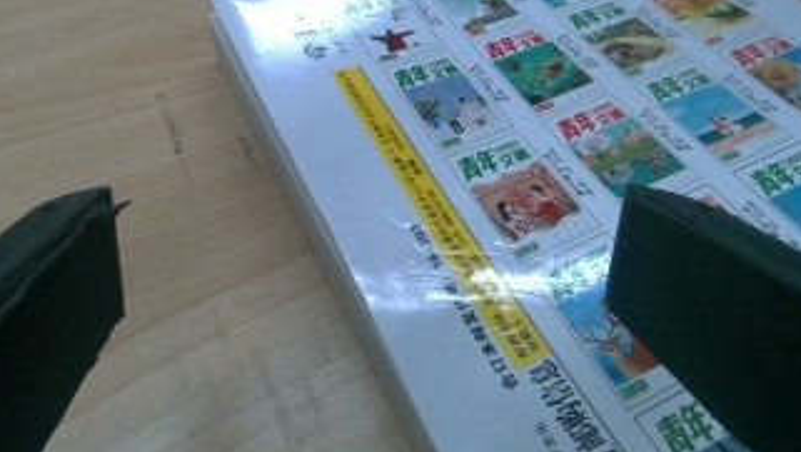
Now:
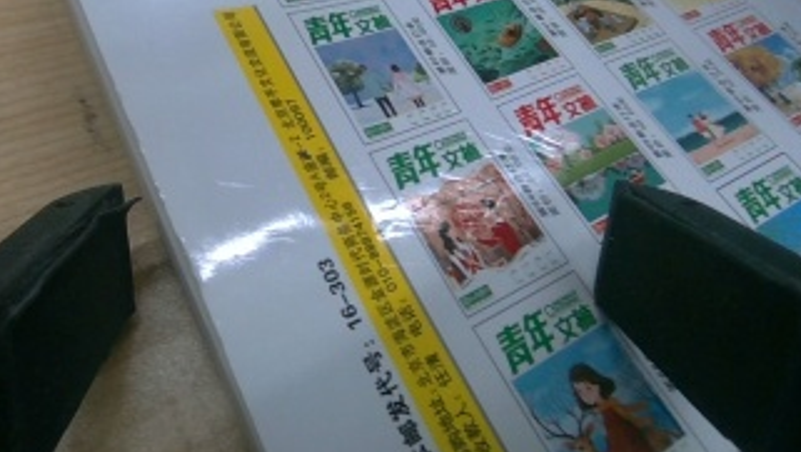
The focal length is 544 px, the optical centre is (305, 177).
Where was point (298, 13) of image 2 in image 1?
[390, 68]
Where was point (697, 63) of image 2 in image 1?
[719, 77]
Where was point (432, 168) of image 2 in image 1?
[492, 166]
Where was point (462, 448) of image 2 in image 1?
[518, 345]
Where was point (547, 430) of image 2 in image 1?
[583, 337]
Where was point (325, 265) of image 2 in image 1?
[415, 229]
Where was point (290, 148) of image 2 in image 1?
[388, 157]
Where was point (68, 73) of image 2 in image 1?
[232, 123]
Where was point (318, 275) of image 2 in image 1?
[411, 235]
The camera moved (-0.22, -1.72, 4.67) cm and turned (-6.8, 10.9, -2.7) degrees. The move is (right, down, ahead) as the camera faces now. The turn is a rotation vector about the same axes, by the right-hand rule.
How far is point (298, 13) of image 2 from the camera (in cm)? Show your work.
Match in image 1: (390, 68)
Lens distortion: small
With the camera's turn undone = (390, 68) rotated by (6.8, -10.9, 2.7) degrees = (293, 2)
Shift in y = 2 - 13 = -11 px
Pixels from centre = 2 - 177 = -175 px
Depth = (focal length * move down - pixels from centre * move ahead) / shift = (544 * (-1.72) - (-175) * 4.67) / (-11) = (-935.68 - (-817.25)) / (-11) = -118.43 / (-11) = 10.8 cm
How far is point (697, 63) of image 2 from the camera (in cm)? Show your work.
Match in image 1: (719, 77)
Lens distortion: small
With the camera's turn undone = (719, 77) rotated by (6.8, -10.9, 2.7) degrees = (588, 40)
Shift in x = 588 - 697 = -109 px
Pixels from centre = 588 - 305 = 283 px
Depth = (focal length * move right - pixels from centre * move ahead) / shift = (544 * (-0.22) - 283 * 4.67) / (-109) = (-119.68 - 1321.61) / (-109) = -1441.29 / (-109) = 13.2 cm
